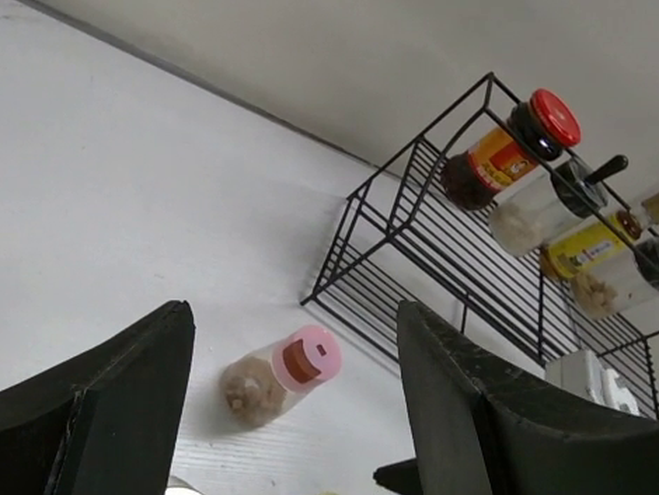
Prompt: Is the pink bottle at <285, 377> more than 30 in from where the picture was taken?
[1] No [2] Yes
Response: 1

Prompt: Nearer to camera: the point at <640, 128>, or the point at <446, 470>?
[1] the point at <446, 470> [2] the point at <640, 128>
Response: 1

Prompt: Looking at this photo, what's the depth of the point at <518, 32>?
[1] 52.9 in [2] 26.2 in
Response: 2

